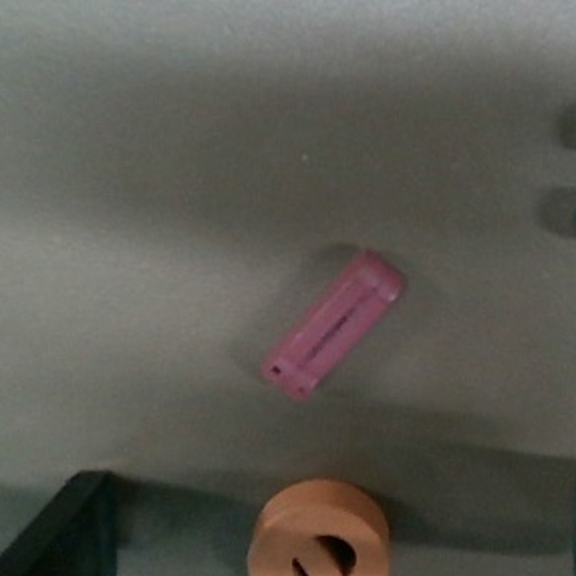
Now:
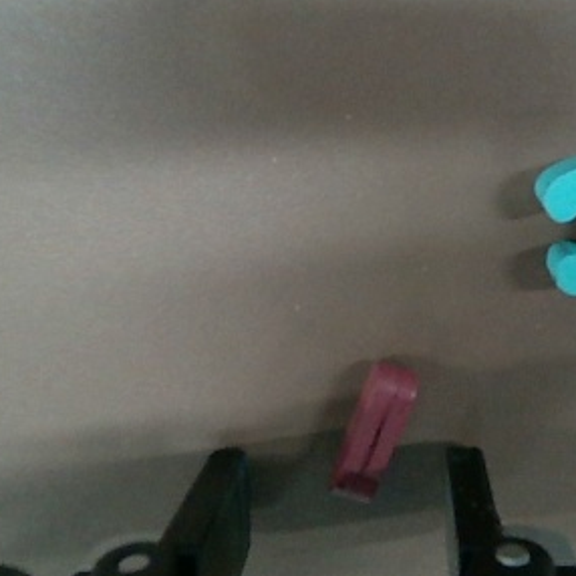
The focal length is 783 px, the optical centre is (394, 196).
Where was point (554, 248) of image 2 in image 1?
out of view
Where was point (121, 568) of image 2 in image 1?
on the gripper
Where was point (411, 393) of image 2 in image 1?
[391, 294]
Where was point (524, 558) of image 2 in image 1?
on the gripper
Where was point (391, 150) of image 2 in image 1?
[471, 23]
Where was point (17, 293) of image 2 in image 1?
[10, 26]
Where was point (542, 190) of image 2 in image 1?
out of view
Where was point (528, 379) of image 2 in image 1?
[514, 330]
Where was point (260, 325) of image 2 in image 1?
[259, 164]
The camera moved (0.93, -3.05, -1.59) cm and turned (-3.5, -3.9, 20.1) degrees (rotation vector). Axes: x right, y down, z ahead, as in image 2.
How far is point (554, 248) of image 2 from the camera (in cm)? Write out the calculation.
In image 1: out of view, so can't triangulate
Depth by eye ≈ 14.1 cm
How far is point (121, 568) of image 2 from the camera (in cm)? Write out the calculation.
In image 1: it moves with the camera, so can't triangulate
Depth by eye ≈ 11.3 cm
